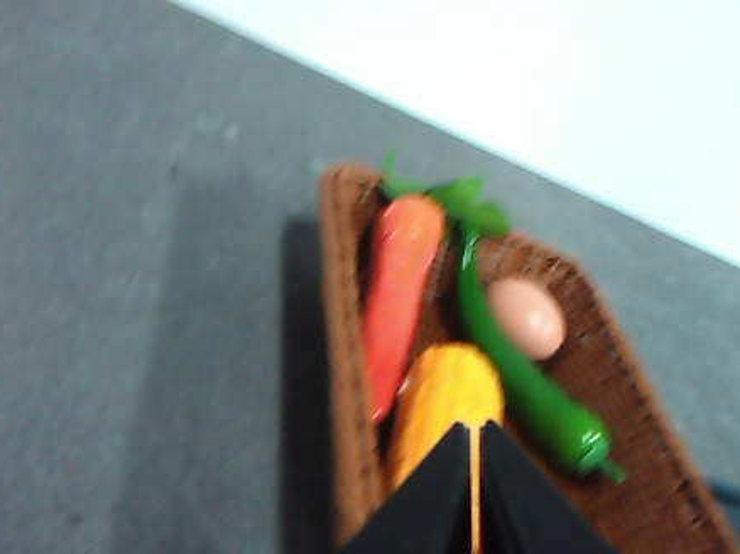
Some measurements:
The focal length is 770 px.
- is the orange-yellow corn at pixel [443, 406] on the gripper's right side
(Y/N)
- N.
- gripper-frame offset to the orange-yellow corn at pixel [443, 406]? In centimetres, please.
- The fingertips will meet the orange-yellow corn at pixel [443, 406] after a gripper-frame move of 1.5 cm left, 10.3 cm down and 17.9 cm forward.
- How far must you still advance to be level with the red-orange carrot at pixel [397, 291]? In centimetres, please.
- Approx. 26.2 cm.
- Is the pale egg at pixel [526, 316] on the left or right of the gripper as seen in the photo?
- Right, that's it.
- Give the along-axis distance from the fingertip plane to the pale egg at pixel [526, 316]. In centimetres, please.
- Estimated 31.8 cm.
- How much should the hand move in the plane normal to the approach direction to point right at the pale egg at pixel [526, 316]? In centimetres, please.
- The sideways and vertical offset from the gripper's axis to the pale egg at pixel [526, 316] is 3.0 cm right and 12.5 cm down.
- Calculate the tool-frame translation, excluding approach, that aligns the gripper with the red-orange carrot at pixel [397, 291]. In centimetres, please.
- Aligning the claw with the red-orange carrot at pixel [397, 291] in the gripper's own frame takes 4.2 cm left and 8.5 cm down.
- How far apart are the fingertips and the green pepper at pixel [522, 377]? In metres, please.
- About 0.303 m from the green pepper at pixel [522, 377].
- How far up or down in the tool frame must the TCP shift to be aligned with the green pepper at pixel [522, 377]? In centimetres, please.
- In gripper coordinates, the vertical correction needed to align with the green pepper at pixel [522, 377] is 13.9 cm down.
